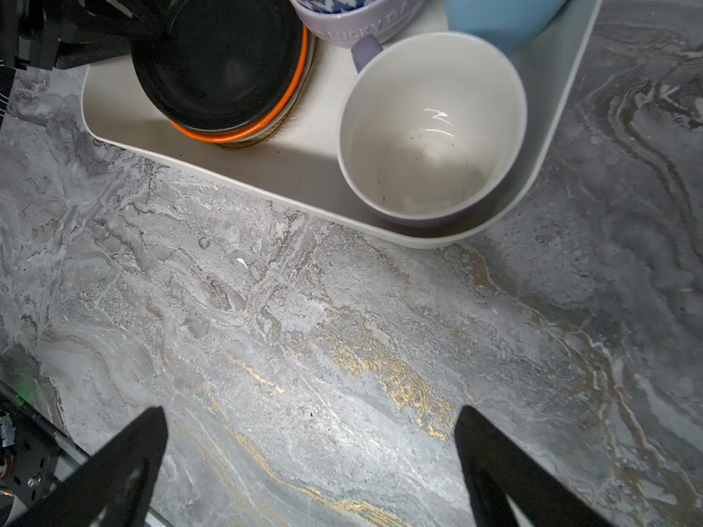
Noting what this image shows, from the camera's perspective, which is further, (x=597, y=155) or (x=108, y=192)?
(x=108, y=192)

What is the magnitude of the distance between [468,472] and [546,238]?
167 mm

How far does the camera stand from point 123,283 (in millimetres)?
302

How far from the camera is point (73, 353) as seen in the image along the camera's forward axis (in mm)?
312

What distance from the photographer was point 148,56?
25.6 cm

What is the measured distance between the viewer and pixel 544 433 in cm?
20.4

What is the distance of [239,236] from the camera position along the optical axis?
0.27 metres

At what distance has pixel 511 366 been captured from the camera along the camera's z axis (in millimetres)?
211

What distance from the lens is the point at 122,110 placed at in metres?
0.27

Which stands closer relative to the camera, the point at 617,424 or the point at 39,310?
the point at 617,424

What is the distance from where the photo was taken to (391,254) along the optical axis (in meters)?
0.24

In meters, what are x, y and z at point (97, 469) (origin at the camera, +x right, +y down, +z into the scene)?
(-0.059, 0.045, 0.062)

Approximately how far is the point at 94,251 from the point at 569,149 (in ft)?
1.54

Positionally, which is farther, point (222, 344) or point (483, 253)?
point (222, 344)

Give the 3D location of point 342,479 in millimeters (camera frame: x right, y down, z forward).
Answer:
(-9, 153, 229)

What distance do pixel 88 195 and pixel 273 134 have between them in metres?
0.27

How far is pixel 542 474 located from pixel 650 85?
9.60 inches

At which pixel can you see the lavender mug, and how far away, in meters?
(433, 128), 0.225 meters
